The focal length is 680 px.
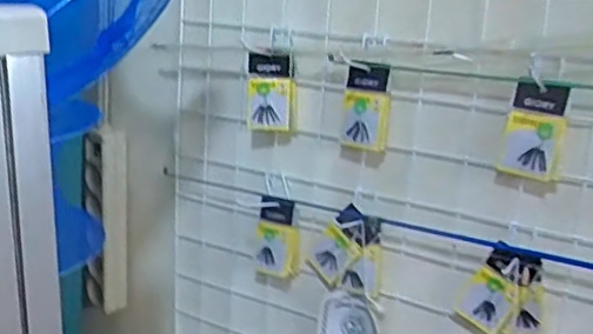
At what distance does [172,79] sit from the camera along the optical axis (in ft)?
2.927

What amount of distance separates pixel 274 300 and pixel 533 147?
1.280ft

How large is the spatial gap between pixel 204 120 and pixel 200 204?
11.4 centimetres

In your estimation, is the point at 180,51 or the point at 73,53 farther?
the point at 180,51

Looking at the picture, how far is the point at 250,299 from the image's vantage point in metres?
0.900

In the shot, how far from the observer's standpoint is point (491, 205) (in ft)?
2.323

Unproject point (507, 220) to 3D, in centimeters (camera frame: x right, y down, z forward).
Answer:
(21.8, 5.5, 70.3)

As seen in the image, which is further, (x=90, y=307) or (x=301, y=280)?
(x=90, y=307)

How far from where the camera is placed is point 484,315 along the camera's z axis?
2.354ft

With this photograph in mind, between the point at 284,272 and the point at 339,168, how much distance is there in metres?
0.148

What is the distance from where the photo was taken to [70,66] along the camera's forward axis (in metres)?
0.598

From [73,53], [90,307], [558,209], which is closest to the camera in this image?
[73,53]

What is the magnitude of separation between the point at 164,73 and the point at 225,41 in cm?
11.3

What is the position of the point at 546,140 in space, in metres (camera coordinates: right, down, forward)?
(0.236, -0.025, 0.645)

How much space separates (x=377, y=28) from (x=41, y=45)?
1.318 ft

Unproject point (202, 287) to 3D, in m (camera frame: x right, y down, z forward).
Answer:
(-0.129, 0.166, 0.935)

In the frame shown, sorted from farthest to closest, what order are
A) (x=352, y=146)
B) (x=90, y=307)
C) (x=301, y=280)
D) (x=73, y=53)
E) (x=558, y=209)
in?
(x=90, y=307) > (x=301, y=280) > (x=352, y=146) > (x=558, y=209) > (x=73, y=53)

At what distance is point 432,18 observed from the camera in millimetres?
727

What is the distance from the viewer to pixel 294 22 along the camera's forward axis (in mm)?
787

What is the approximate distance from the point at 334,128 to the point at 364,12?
0.439 ft

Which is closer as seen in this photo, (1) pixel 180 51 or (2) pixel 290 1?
(2) pixel 290 1

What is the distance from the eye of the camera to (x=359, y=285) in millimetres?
791

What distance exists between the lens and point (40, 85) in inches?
17.11
